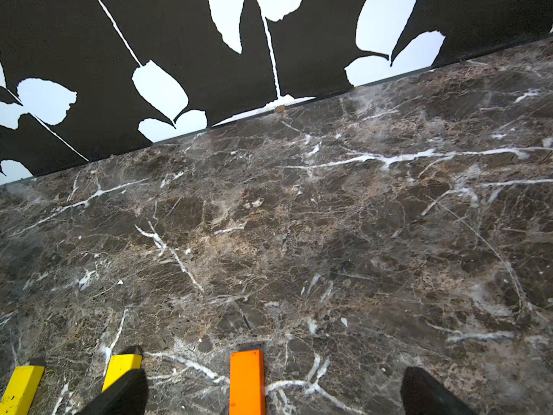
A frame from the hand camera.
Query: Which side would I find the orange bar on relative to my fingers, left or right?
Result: left
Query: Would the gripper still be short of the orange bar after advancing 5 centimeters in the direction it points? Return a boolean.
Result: True
